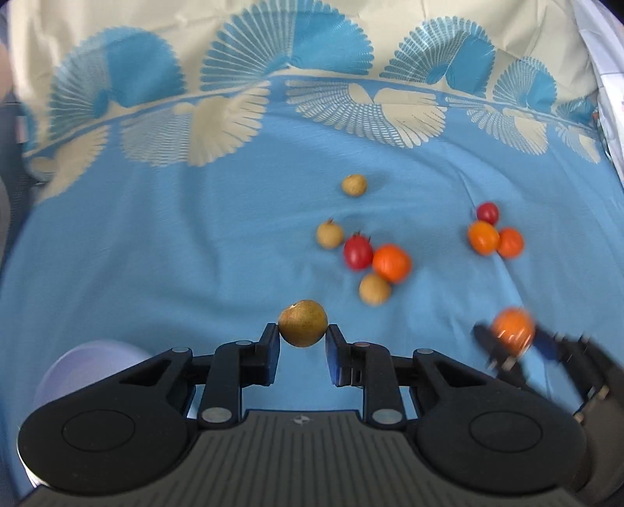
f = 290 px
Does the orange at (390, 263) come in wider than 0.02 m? Yep
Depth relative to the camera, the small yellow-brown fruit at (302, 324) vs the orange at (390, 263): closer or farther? Closer
